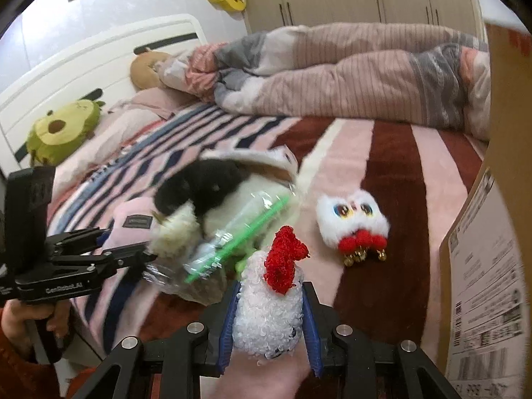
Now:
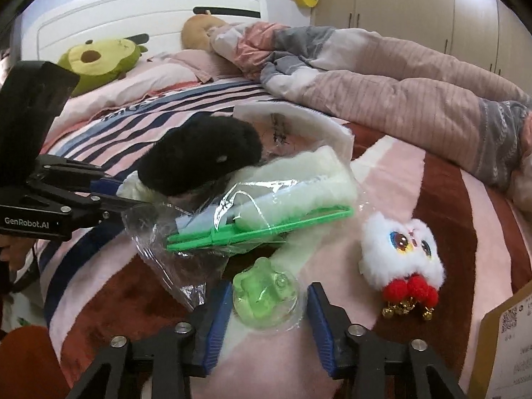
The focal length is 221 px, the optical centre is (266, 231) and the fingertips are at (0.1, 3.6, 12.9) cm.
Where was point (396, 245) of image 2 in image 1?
[339, 214]
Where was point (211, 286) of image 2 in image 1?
[224, 291]
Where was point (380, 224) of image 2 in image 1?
[324, 203]
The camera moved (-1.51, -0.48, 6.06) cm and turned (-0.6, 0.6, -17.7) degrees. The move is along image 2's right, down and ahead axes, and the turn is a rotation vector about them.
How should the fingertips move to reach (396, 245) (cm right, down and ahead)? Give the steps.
In image 1: (339, 214)
Lens distortion: too large to triangulate
Depth ≈ 10.7 cm
Right of the camera ≈ 7.2 cm
Down from the camera ≈ 0.7 cm
Offset = (right, down, depth) − fingertips = (7.2, 0.7, 10.7) − (0.1, 3.6, 12.9) = (7.1, -2.9, -2.2) cm
Would the fingertips close on that exact spot? no
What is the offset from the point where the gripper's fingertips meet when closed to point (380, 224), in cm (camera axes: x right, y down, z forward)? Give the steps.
In image 1: (324, 203)
Lens distortion: too large to triangulate
Depth ≈ 11.8 cm
Right of the camera ≈ 6.7 cm
Down from the camera ≈ -0.5 cm
Offset = (right, down, depth) − fingertips = (6.7, -0.5, 11.8) − (0.1, 3.6, 12.9) = (6.6, -4.1, -1.1) cm
Would the fingertips close on that exact spot? no
